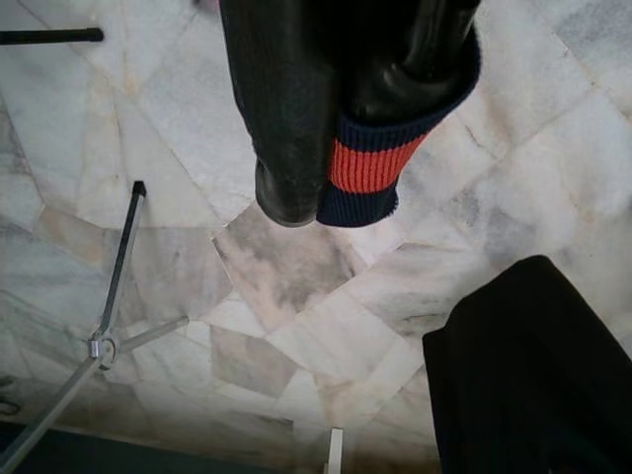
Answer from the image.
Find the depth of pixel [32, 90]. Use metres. Approximately 0.830 metres.
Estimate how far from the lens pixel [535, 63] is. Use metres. I'd estimate 0.678 metres.
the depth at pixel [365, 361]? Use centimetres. It's 112.5 centimetres away.
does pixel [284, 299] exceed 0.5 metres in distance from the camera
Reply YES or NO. YES
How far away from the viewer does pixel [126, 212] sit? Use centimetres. Its depth is about 95.6 centimetres.
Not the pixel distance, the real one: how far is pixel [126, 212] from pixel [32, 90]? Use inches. 12.2 inches or so.
